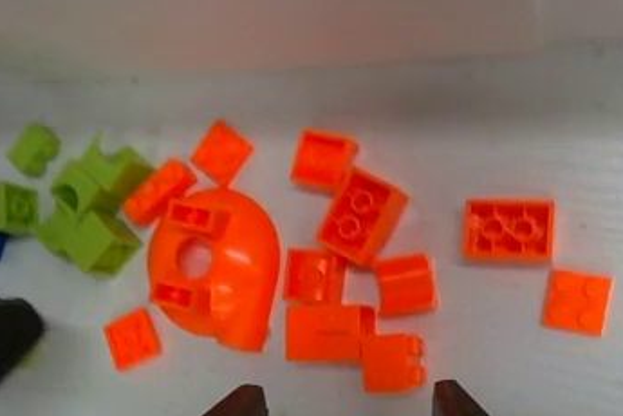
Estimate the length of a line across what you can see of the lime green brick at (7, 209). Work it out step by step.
Actual size ≈ 1.6 cm
Edges: (7, 183), (7, 232)
Apparent size = 232 - 183 = 49 px
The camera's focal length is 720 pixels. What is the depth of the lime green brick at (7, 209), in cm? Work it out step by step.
Distance from the camera = focal length * actual size / apparent size = 720 * 1.6 / 49 = 23.5 cm
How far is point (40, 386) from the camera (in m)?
0.24
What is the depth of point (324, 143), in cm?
21.1
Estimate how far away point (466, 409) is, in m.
0.12
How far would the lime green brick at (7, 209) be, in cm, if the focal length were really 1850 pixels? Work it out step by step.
Distance from the camera = focal length * actual size / apparent size = 1850 * 1.6 / 49 = 60.4 cm
